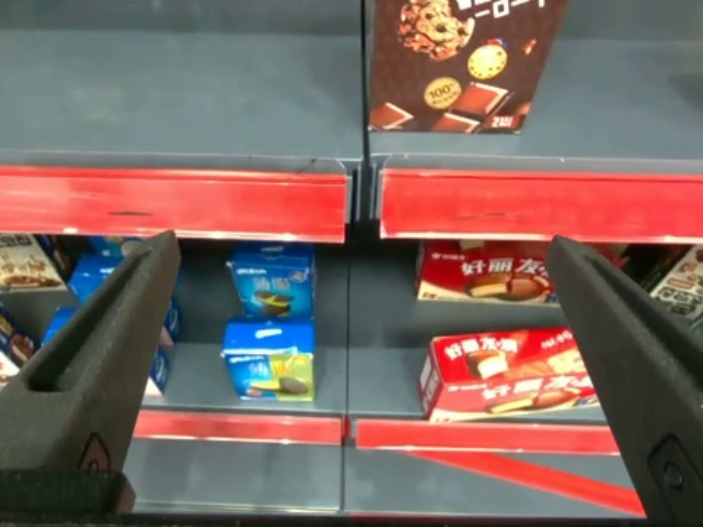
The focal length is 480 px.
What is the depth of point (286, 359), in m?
0.538
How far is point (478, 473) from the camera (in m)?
0.773
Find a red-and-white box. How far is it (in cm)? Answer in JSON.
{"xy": [498, 374], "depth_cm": 53.7}
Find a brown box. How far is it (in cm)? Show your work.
Pixel: (459, 49)
Edges: (372, 66), (544, 66)
Apparent span = 544 - 372 = 172 px
Physical span ≈ 9.1 cm
Distance = focal length × physical span / apparent span = 480 × 9.1 / 172 = 25.4 cm
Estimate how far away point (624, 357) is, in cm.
9.4
